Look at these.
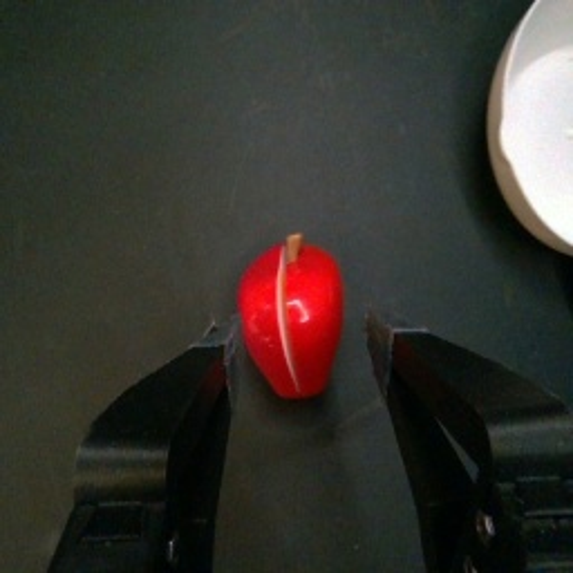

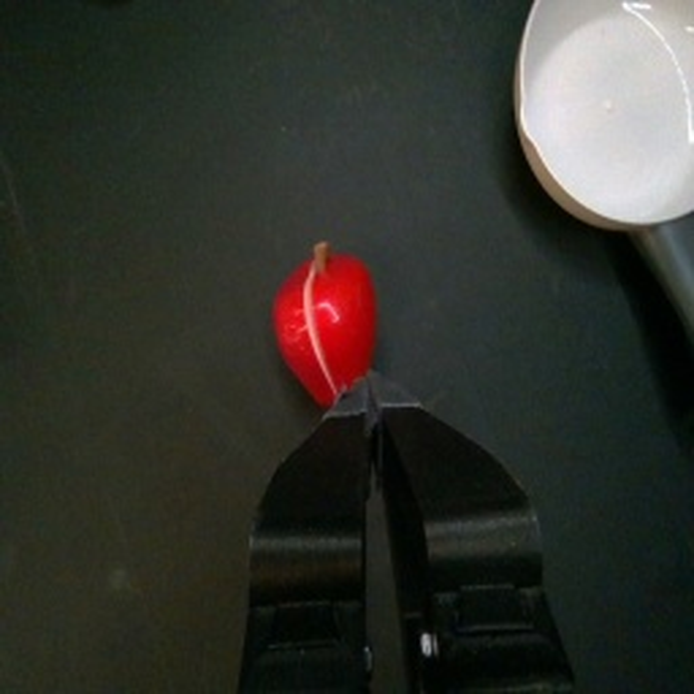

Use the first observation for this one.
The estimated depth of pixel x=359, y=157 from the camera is 21.6 cm.
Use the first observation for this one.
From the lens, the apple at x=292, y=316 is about 16.3 cm away.
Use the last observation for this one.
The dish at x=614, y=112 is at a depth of 23.7 cm.
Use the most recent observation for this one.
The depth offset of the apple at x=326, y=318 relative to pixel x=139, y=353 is -5.5 cm.
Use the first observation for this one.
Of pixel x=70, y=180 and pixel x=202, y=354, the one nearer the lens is pixel x=202, y=354.
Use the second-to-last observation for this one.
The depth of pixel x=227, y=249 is 21.2 cm.
